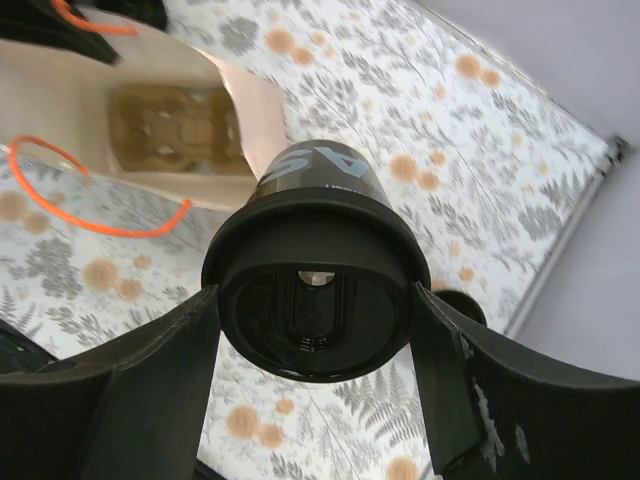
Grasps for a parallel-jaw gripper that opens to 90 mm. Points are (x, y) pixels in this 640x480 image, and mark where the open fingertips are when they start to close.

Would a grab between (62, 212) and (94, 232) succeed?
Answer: No

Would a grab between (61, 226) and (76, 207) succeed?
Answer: Yes

